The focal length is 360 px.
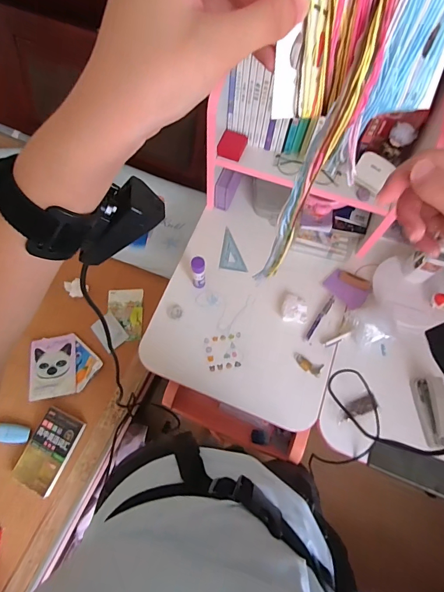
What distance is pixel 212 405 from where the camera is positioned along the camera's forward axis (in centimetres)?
87.7

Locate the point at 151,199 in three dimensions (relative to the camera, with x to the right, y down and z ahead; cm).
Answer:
(-4.8, -6.6, 24.0)

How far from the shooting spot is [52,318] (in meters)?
0.99

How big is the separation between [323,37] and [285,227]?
0.11m

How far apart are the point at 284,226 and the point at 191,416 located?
0.72 meters

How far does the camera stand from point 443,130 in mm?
607

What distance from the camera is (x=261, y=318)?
82.5 cm

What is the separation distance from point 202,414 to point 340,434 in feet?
1.00

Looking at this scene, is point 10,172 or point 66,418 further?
point 66,418

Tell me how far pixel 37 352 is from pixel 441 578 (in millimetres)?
1394

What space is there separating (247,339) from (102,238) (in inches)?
23.78

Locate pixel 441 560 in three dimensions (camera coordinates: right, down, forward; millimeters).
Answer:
(676, 813, 1217)

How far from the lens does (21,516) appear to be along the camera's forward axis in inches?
32.43

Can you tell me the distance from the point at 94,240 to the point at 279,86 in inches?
5.83

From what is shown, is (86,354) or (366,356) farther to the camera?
(86,354)

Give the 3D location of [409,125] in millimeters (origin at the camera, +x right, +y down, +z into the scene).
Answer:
(343, -314, 662)

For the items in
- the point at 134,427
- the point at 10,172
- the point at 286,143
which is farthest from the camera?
the point at 134,427

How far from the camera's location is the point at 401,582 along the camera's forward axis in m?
1.22

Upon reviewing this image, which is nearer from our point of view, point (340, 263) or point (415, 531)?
point (340, 263)

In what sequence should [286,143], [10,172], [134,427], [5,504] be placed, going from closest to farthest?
[10,172], [286,143], [5,504], [134,427]

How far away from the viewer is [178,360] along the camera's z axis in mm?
790

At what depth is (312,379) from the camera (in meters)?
0.79

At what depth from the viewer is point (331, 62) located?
174mm
